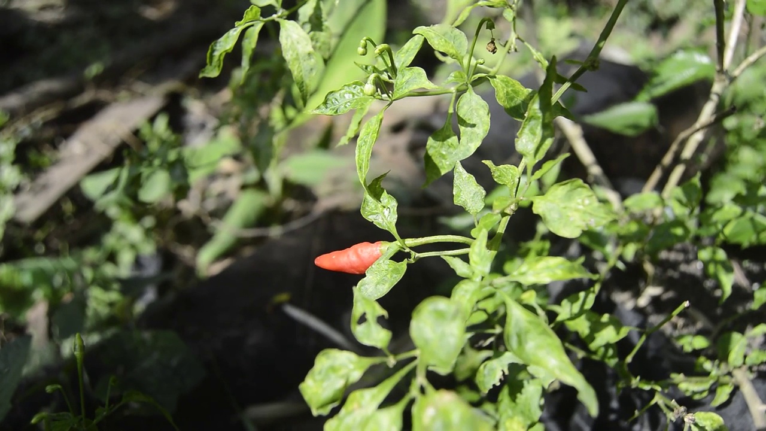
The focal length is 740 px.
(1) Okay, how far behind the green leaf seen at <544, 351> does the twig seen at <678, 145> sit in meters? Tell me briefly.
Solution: My estimate is 0.167 m.
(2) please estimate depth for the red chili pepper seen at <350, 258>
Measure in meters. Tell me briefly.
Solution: Looks like 0.314 m.
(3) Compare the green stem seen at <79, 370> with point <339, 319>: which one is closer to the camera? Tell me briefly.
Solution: The closer one is the green stem seen at <79, 370>.
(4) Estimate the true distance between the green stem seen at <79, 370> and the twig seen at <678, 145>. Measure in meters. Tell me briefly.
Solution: 0.331 m or so.
